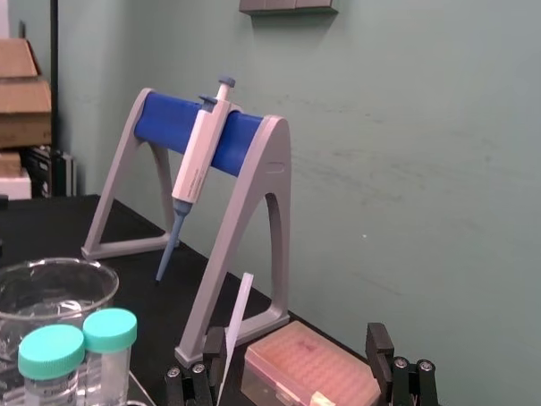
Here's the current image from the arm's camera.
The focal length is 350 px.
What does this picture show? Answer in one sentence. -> A pipette hangs on a blue and pale grey stand on a black table, with a clear glass container, teal-capped tubes and a pinkish box nearby.
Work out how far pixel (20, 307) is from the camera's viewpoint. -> Somewhere near 29.0 cm.
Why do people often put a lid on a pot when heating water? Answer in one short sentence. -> A lid keeps the heat in so the water boils faster.
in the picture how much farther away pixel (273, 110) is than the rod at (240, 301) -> Close to 63.7 cm.
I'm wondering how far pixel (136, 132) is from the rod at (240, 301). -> Somewhere around 40.2 cm.
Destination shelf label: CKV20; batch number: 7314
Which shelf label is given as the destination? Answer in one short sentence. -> The destination shelf label is CKV20.
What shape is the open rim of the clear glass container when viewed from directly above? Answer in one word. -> Round
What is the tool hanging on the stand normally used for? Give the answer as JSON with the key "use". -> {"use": "measuring and transferring small amounts of liquid"}
